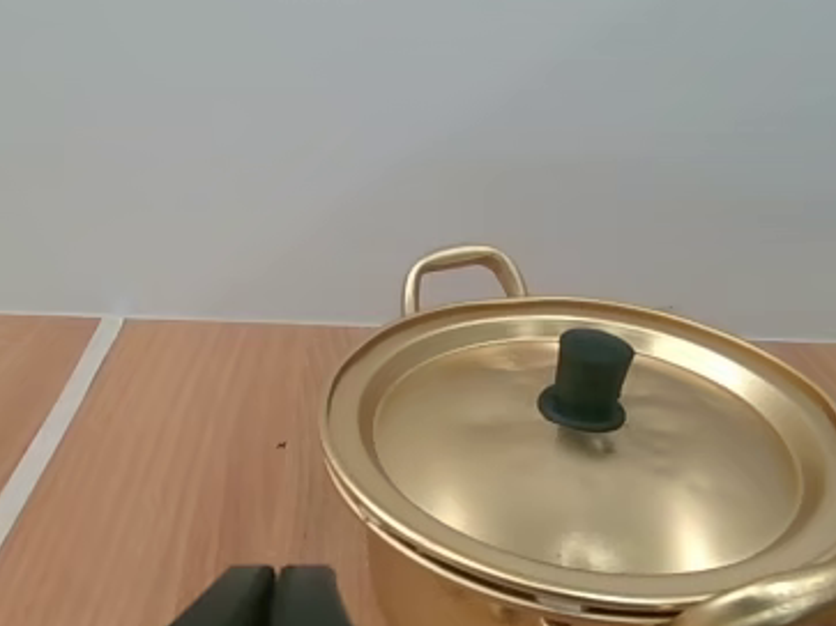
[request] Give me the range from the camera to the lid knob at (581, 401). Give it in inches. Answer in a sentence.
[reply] Relative to the camera, the lid knob at (581, 401) sits at a depth of 10.8 in.
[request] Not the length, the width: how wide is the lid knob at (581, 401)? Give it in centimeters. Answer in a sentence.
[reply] The lid knob at (581, 401) measures 2.1 cm across.
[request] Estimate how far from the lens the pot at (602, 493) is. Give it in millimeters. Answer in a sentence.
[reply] Looking through the camera, the pot at (602, 493) is about 253 mm away.
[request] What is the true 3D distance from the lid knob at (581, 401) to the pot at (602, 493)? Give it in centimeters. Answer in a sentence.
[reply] In the real scene, the lid knob at (581, 401) and the pot at (602, 493) are separated by 3.4 cm, point to point.
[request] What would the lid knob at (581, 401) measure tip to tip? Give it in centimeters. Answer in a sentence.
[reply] The physical length of the lid knob at (581, 401) comes to roughly 3.2 cm.
